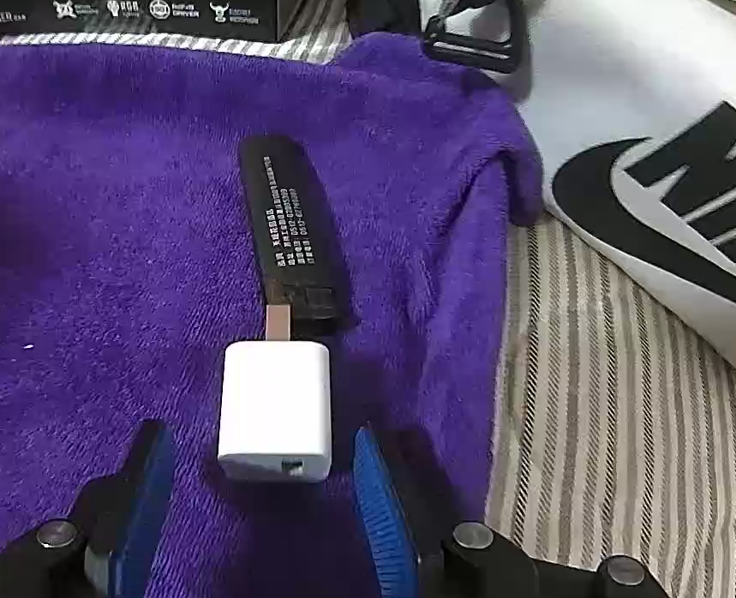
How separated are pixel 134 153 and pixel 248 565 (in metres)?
0.16

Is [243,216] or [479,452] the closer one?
[479,452]

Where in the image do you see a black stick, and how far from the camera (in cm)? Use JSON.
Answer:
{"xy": [292, 231], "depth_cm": 16.2}

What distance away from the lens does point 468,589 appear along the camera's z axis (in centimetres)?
7.2

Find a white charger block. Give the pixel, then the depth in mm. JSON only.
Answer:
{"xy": [274, 410], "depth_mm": 115}

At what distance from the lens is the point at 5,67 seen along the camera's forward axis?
17.9 centimetres

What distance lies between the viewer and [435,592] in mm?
71

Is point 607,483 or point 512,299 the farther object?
point 512,299

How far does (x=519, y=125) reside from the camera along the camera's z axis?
162mm

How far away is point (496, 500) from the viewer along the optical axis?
5.56 inches

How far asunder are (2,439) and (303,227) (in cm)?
11.4

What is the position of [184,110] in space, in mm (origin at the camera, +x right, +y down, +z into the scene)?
(-69, -74, 187)

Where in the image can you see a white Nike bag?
(724, 129)

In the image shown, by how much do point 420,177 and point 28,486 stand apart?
15.8 centimetres

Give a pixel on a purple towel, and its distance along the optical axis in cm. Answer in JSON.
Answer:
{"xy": [48, 318], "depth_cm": 14.6}

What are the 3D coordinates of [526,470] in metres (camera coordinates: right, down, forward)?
(0.049, 0.050, 0.147)

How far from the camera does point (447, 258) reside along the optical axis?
0.16 metres

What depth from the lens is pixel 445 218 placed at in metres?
0.16

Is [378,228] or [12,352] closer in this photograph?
[12,352]

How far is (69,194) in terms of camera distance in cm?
17.4

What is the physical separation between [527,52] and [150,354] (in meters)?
0.15
